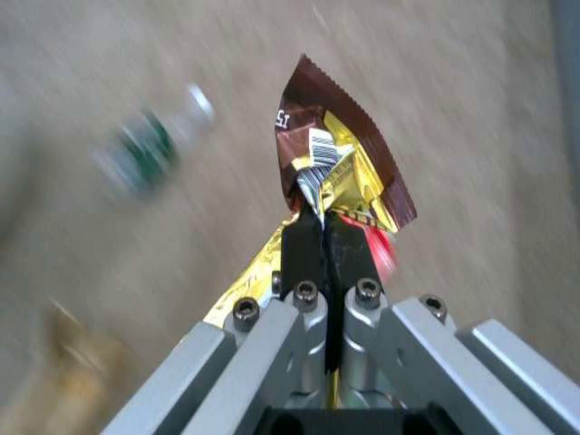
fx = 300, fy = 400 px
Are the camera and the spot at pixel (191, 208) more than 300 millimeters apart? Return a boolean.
true
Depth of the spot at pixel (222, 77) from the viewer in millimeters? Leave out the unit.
538
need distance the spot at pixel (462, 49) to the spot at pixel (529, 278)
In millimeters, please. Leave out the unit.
438
